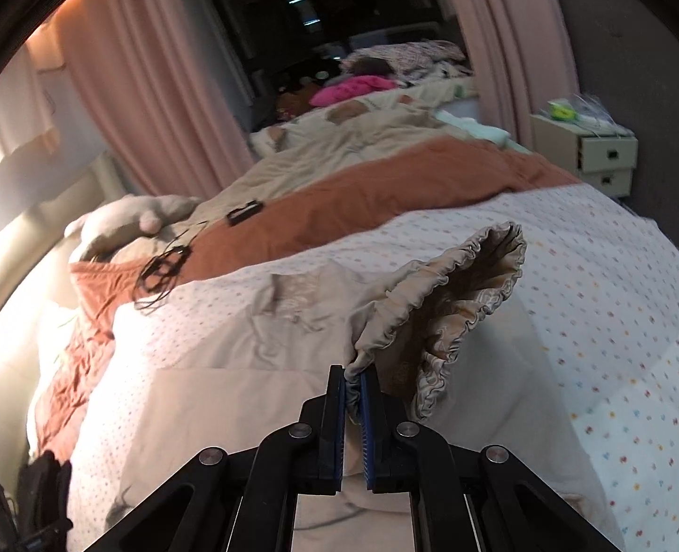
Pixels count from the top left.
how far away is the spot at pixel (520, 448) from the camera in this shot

0.191 metres

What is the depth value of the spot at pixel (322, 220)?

0.584 metres

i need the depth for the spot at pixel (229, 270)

0.638 metres

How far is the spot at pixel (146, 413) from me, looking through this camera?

0.403 metres

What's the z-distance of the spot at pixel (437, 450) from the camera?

0.063 metres

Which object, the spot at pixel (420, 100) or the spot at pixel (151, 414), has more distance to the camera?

the spot at pixel (420, 100)

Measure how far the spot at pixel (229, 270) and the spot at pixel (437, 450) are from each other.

0.642 metres

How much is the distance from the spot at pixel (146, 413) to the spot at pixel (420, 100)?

1.511 metres

